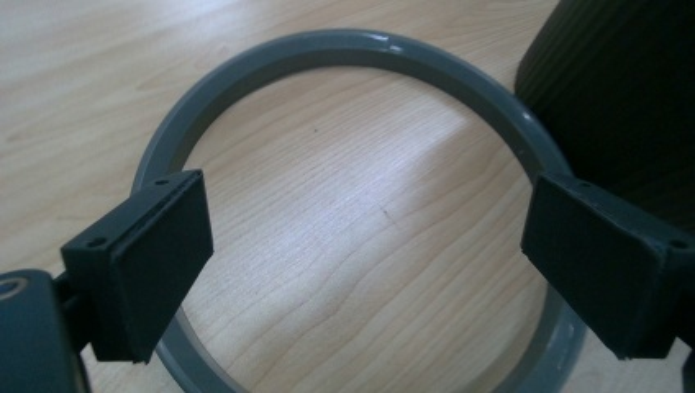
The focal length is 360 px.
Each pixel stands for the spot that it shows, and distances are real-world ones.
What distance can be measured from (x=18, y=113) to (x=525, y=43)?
36.4 cm

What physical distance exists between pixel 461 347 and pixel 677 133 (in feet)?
0.479

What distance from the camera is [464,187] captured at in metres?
0.230

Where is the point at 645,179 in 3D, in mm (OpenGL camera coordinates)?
(157, 9, -185)

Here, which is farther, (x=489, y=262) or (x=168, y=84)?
(x=168, y=84)

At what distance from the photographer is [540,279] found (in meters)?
0.210

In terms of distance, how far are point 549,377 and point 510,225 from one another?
86 mm

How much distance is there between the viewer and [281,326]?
183 mm

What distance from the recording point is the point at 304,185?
21.7 centimetres

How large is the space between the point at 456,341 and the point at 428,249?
0.169 ft

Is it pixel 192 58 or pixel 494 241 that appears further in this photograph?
pixel 192 58

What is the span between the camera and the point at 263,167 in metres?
0.219

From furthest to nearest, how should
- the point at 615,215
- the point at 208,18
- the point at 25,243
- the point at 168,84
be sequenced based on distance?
the point at 208,18
the point at 168,84
the point at 25,243
the point at 615,215

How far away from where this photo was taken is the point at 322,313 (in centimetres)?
18.8

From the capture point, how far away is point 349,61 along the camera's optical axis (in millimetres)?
259

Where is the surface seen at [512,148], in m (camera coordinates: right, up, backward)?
(0.114, 0.034, -0.245)

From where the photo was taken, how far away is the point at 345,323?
18.8 centimetres

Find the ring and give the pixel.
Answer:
[328,56]
